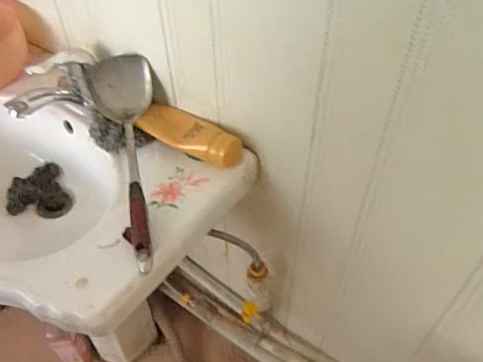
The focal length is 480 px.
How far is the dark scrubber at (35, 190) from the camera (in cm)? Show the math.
Edges: (6, 198), (73, 198)
Actual span ≈ 11.8 cm
Apparent span = 73 − 6 = 67 px
Depth = focal length × actual span ÷ apparent span = 480 × 11.8 ÷ 67 = 84.5 cm
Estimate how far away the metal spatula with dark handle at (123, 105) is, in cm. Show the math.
Edges: (97, 60), (151, 268)
Actual span ≈ 29.2 cm
Apparent span = √((151 − 97)² + (268 − 60)²) = 215 px
Depth = focal length × actual span ÷ apparent span = 480 × 29.2 ÷ 215 = 65.2 cm
